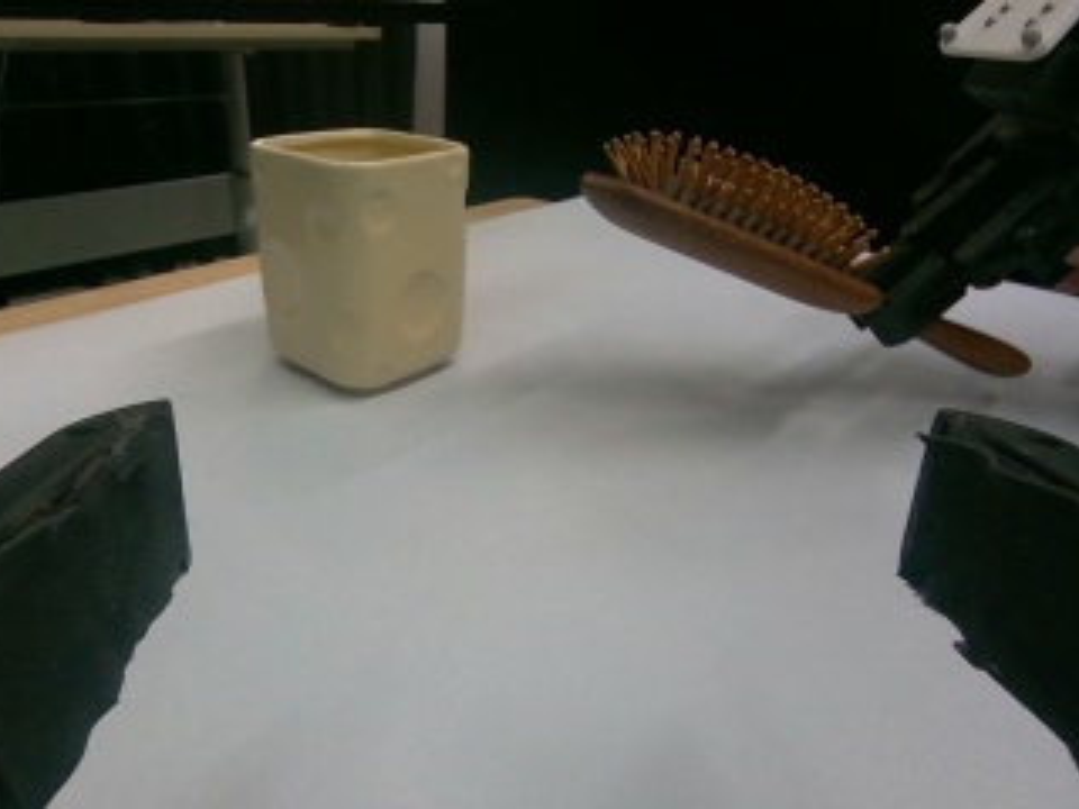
Jaw opening for the cup @ (359, 190)? Use cm. Tell me briefly.
In reality, the cup @ (359, 190) is 9.7 cm wide.

